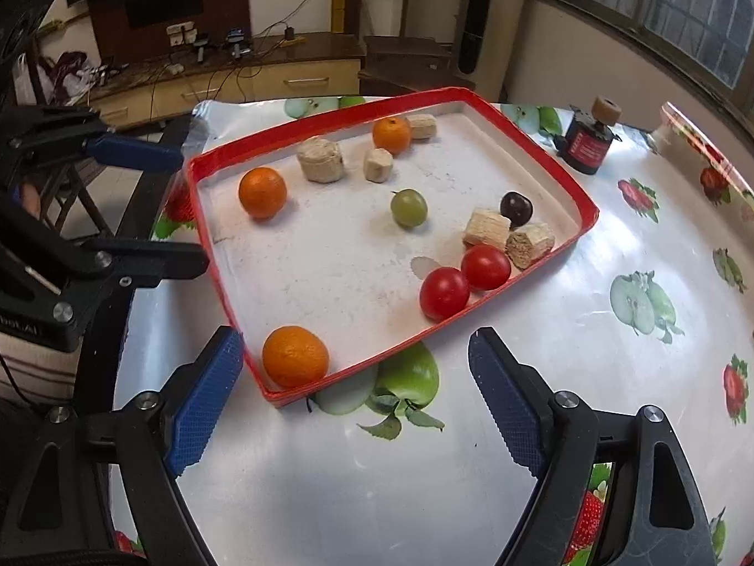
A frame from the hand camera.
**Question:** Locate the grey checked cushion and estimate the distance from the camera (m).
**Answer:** I can't spot any grey checked cushion.

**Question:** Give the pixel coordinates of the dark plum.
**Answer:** column 515, row 208

